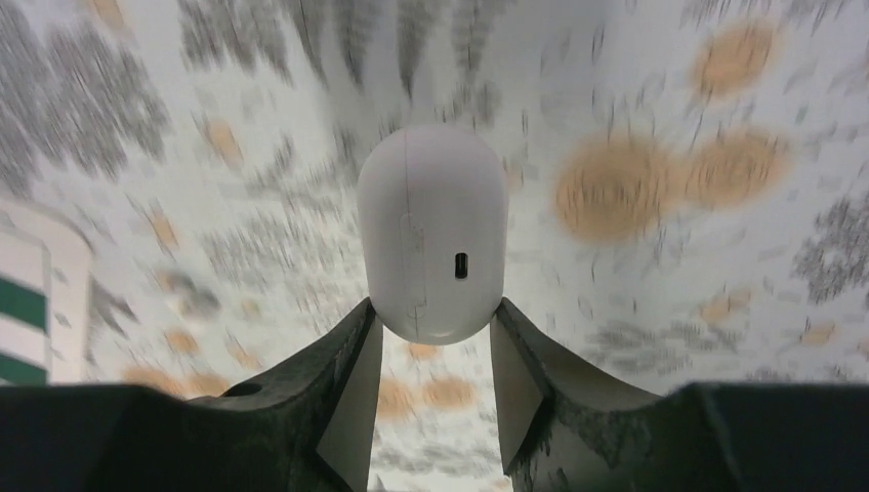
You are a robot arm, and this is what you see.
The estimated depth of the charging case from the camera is 108 mm.
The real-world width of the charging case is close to 38 mm.
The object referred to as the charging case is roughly 61 mm long.
